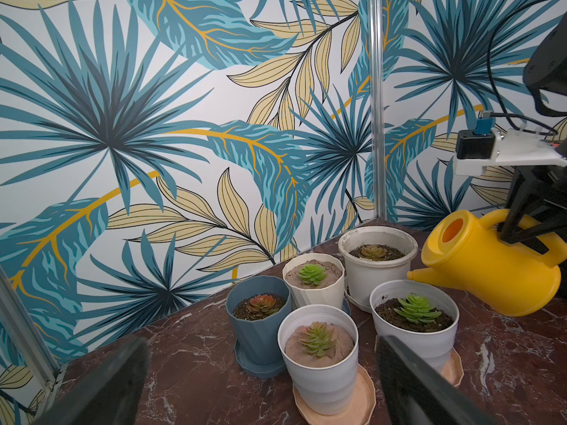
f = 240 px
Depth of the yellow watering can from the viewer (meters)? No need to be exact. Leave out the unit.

0.31

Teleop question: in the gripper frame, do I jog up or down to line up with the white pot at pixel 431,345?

down

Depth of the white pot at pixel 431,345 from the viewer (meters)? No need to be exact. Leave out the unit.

0.36

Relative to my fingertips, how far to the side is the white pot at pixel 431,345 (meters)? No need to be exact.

right by 0.26

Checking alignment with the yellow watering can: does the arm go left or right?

right

